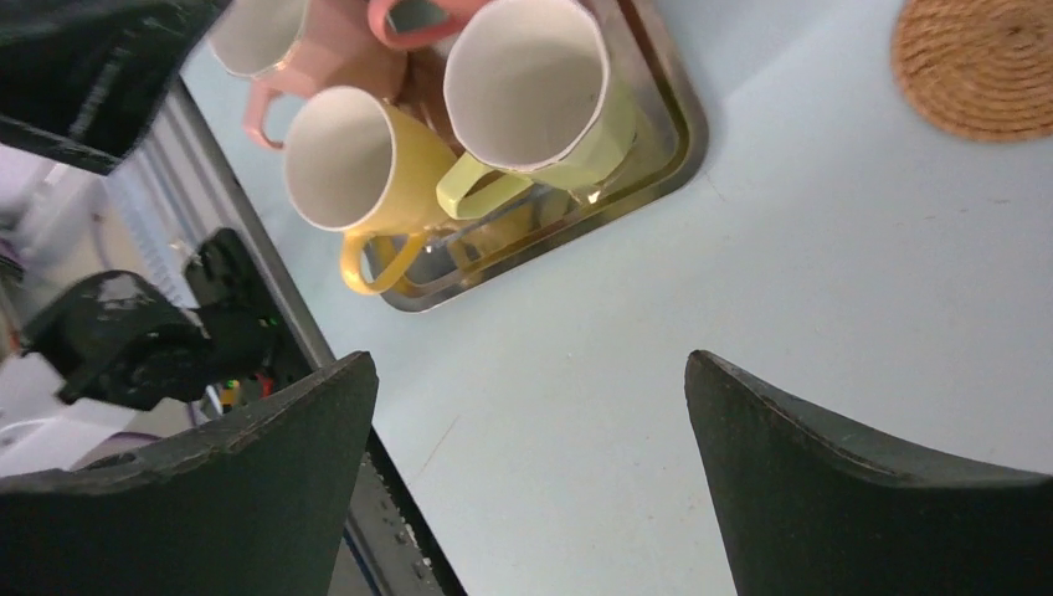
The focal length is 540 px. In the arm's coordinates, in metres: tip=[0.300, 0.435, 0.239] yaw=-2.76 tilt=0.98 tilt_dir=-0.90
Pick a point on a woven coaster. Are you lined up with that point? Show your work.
Woven coaster: at (981, 62)
Where the gripper would land if lowered vertically: (656, 339)
Gap right in the image ≈ 0.168 m
Gap up in the image ≈ 0.145 m
Image right, in the arm's axes = (cos(yaw), sin(yaw)) = (cos(-2.76), sin(-2.76)) = (-0.928, -0.372)
Image up, in the arm's axes = (-sin(yaw), cos(yaw)) = (0.372, -0.928)
Move = gap right × image right + gap up × image up = 0.168 × (-0.928, -0.372) + 0.145 × (0.372, -0.928) = (-0.102, -0.197) m
Target = tip + move = (0.300, 0.435) + (-0.102, -0.197) = (0.198, 0.238) m
Length of the move = √((-0.102)² + (-0.197)²) = 0.222 m
Lined up (within 0.02 m)? 0.222 ≥ 0.02, so no
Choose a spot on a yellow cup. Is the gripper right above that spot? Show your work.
Yellow cup: at (343, 163)
Where the gripper would land if lowered vertically: (656, 339)
Gap right in the image ≈ -0.180 m
Gap up in the image ≈ 0.111 m
Image right, in the arm's axes = (cos(yaw), sin(yaw)) = (cos(-2.76), sin(-2.76)) = (-0.928, -0.372)
Image up, in the arm's axes = (-sin(yaw), cos(yaw)) = (0.372, -0.928)
Move = gap right × image right + gap up × image up = -0.180 × (-0.928, -0.372) + 0.111 × (0.372, -0.928) = (0.208, -0.036) m
Target = tip + move = (0.300, 0.435) + (0.208, -0.036) = (0.508, 0.399) m
Length of the move = √(0.208² + (-0.036)²) = 0.211 m
Lined up (within 0.02 m)? 0.211 ≥ 0.02, so no
